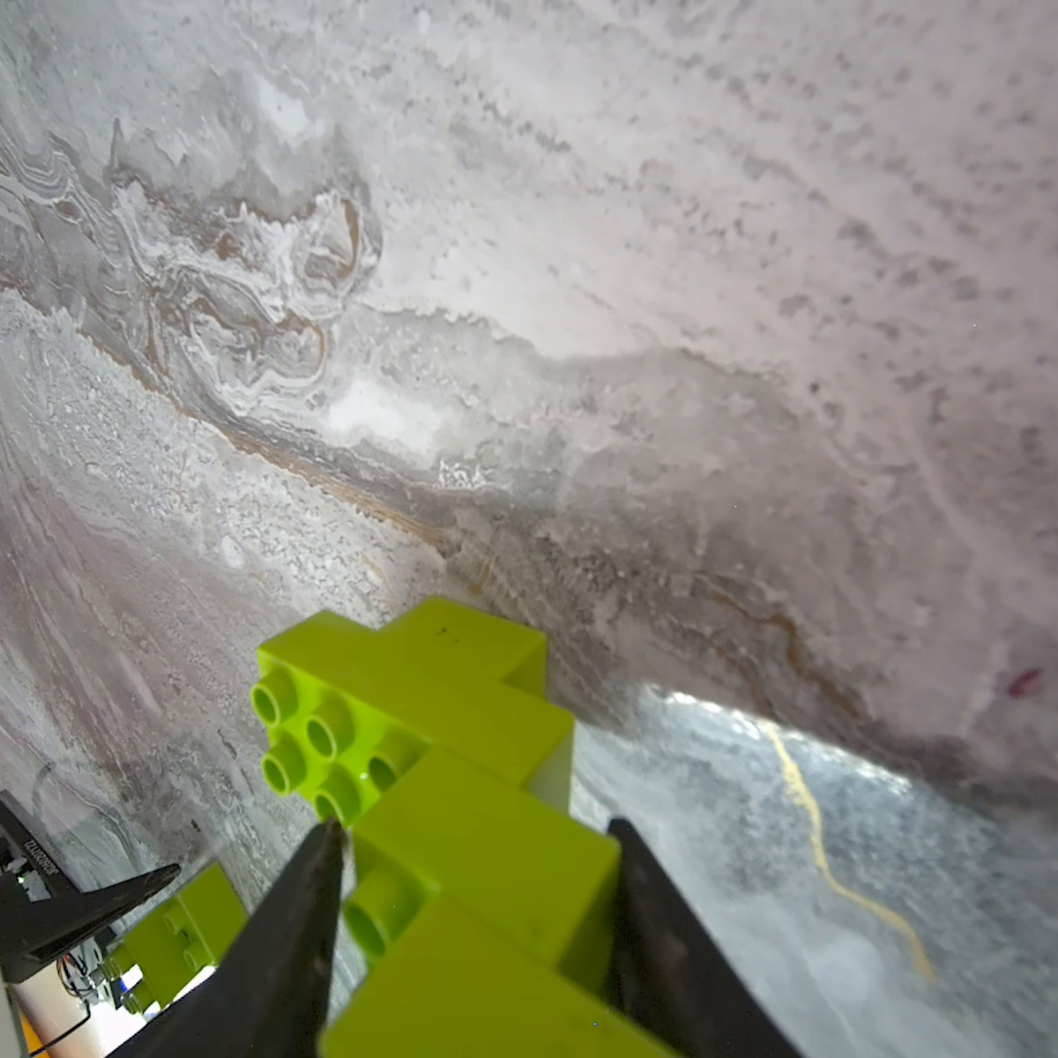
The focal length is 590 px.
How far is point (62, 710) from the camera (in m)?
0.336
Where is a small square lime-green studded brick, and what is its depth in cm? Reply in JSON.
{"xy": [458, 835], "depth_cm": 7.9}
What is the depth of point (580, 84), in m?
0.094
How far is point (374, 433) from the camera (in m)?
0.140
